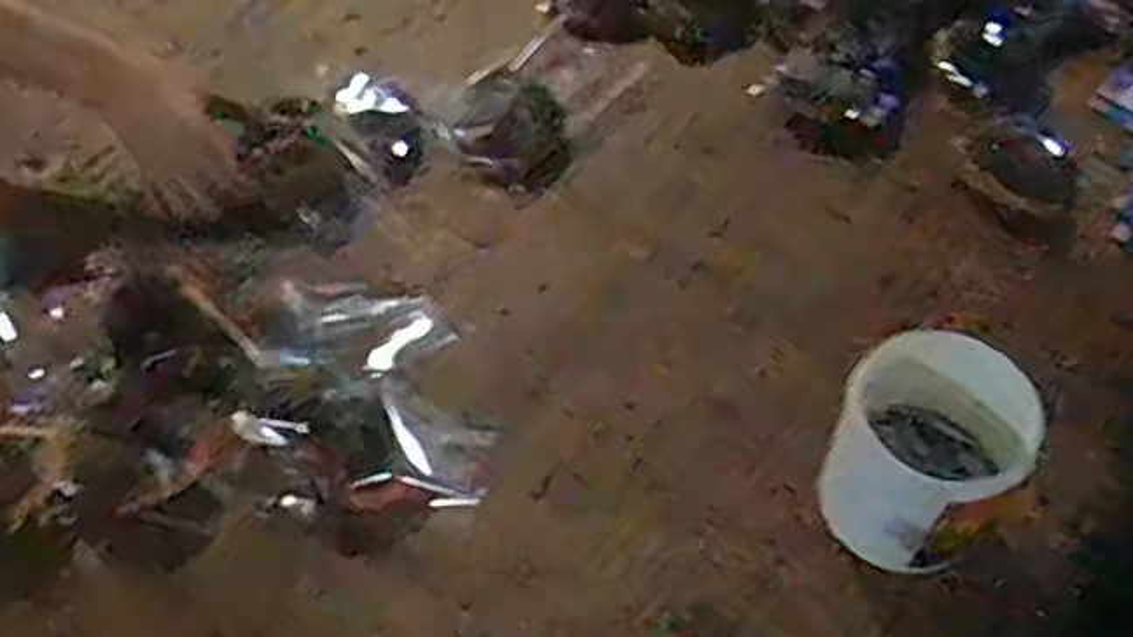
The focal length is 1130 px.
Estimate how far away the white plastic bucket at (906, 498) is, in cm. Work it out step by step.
Endpoints: (931, 328), (931, 573)
Real size ≈ 15.1 cm
Apparent size = 573 - 328 = 245 px
Depth = focal length · real size / apparent size = 1130 · 15.1 / 245 = 69.6 cm
